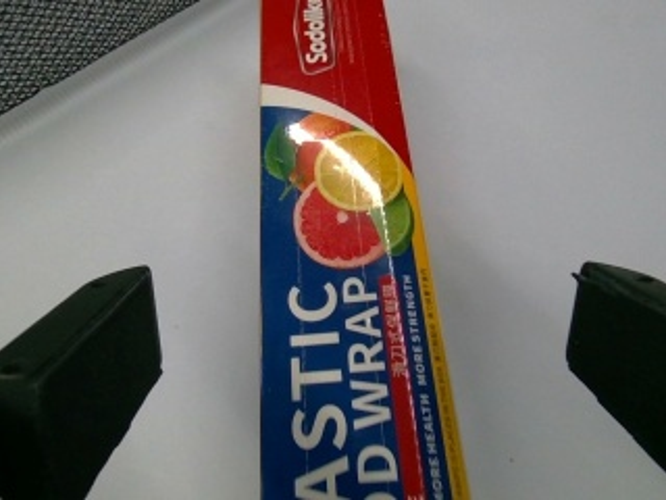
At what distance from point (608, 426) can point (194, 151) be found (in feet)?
0.707

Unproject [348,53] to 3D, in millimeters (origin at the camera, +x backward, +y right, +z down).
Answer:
(-168, 6, -73)

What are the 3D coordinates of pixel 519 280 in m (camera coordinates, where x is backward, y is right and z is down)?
(-0.198, 0.081, 0.013)

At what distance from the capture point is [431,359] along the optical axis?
4.87 inches

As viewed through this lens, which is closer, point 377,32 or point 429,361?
point 429,361

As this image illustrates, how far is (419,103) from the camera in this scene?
0.238 m

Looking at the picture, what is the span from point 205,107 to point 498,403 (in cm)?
19.6

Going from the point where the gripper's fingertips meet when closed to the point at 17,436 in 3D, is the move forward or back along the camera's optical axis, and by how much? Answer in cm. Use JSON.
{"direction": "back", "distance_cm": 5.6}

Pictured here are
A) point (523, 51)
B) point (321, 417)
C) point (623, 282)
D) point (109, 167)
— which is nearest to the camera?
point (623, 282)

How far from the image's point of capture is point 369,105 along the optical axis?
159 millimetres

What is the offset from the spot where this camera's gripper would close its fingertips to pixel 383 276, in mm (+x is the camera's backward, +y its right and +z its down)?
(-20, 8, 1)

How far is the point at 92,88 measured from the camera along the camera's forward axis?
0.239m

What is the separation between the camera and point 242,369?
181 mm

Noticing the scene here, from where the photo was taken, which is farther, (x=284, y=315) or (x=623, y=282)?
(x=284, y=315)

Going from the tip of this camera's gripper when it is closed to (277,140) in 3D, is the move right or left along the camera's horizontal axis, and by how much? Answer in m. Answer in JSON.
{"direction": "left", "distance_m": 0.025}

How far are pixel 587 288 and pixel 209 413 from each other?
14.1cm

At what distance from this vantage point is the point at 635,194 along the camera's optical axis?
216 mm

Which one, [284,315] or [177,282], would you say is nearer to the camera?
[284,315]

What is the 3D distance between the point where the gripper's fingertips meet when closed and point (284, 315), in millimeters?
28

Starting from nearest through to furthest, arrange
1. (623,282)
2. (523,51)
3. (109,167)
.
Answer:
(623,282)
(109,167)
(523,51)

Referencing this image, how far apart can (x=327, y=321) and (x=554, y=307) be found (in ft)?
0.382

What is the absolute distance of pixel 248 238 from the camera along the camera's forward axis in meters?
0.204

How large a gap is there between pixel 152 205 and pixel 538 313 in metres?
0.178

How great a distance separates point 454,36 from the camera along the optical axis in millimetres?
259

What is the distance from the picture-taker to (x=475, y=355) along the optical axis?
185mm

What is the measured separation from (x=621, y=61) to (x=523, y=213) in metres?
0.120

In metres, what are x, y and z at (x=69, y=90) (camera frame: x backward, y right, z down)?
(-0.238, -0.141, -0.085)
